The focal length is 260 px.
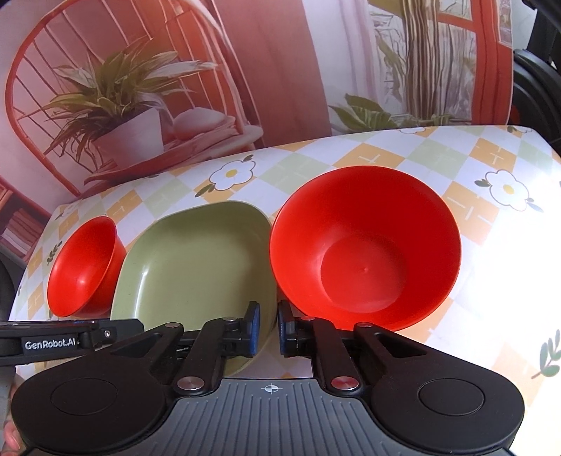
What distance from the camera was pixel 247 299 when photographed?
19.0cm

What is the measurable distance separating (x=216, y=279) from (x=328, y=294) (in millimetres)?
93

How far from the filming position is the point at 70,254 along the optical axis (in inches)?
9.81

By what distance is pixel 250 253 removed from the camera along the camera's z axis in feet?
0.72

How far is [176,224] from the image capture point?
238 millimetres

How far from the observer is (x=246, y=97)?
0.37 metres

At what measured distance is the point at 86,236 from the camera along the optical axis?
255 mm

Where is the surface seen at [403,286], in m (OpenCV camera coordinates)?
(0.097, 0.030, 0.171)

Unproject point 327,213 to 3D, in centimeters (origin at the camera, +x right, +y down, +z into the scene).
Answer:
(4.3, -2.3, 19.1)

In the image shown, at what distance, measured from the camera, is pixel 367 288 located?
18.0 cm

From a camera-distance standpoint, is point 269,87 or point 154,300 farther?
point 269,87

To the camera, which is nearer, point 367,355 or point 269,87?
point 367,355

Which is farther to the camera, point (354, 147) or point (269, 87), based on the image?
point (269, 87)

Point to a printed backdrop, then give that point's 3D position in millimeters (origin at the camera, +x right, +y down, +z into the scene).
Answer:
[281,70], at (18, -260, 329)

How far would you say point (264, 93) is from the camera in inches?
14.27

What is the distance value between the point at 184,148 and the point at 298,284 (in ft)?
1.19

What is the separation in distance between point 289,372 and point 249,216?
0.12m

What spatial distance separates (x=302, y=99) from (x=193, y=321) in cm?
35.7
